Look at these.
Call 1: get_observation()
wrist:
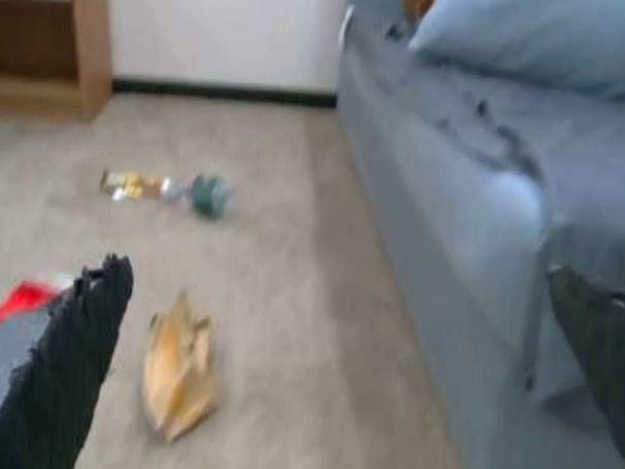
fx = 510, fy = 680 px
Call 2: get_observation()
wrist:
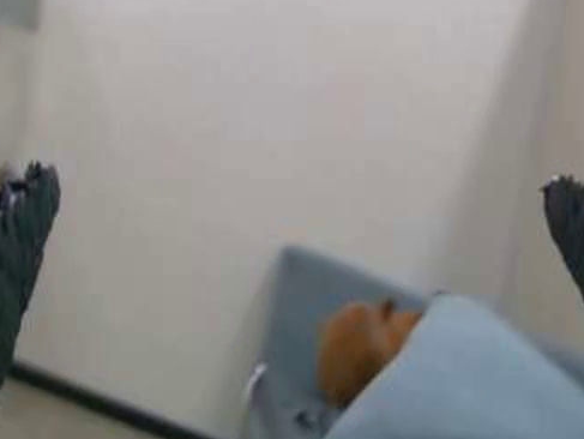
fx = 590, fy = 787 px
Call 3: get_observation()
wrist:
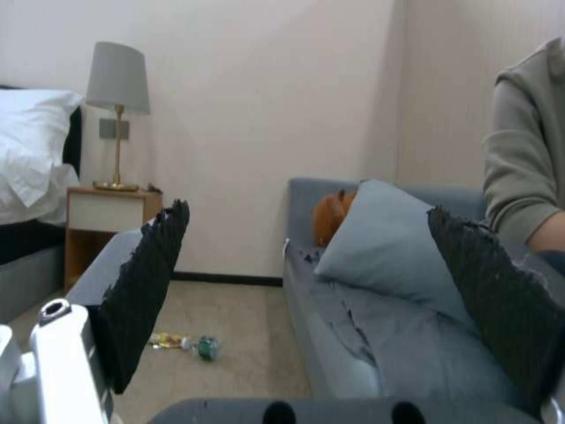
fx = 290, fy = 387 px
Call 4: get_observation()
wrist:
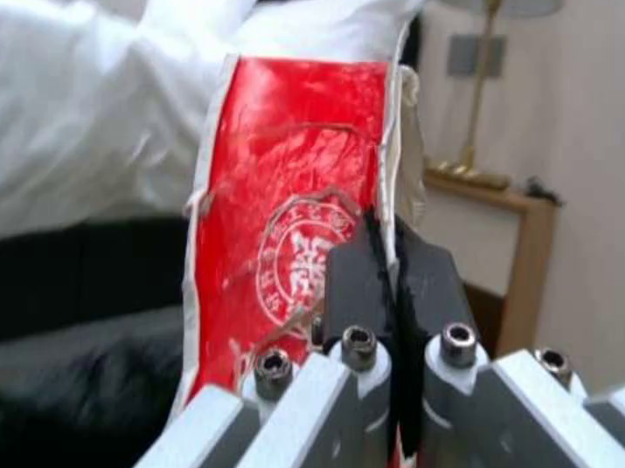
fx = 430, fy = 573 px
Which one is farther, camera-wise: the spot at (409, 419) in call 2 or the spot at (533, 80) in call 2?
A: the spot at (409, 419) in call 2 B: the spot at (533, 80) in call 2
B
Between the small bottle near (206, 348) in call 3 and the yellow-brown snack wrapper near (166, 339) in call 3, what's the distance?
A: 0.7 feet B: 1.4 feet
A
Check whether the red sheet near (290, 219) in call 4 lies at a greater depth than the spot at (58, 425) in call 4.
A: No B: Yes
A
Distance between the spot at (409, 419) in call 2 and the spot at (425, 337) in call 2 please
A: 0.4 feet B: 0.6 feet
B
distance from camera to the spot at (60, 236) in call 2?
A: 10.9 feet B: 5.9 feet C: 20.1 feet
B
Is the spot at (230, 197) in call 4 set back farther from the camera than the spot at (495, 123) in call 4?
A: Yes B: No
B
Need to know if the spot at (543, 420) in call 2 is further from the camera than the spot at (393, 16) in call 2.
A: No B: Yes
A
